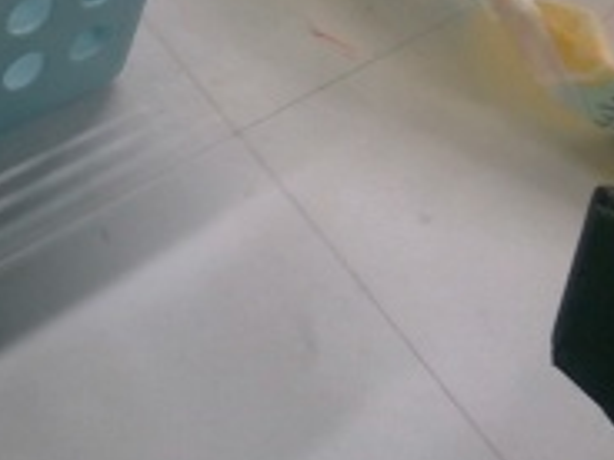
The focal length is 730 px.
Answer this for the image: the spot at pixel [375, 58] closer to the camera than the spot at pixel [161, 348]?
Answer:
no
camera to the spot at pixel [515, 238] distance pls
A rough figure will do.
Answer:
19 centimetres
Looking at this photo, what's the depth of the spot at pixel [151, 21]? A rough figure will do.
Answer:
18 centimetres
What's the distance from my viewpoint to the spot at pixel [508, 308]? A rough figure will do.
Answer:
18 centimetres
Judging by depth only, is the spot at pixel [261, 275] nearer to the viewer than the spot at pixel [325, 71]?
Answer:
yes
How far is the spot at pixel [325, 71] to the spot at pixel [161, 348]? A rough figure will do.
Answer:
9 centimetres
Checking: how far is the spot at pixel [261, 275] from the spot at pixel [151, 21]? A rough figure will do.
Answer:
7 centimetres
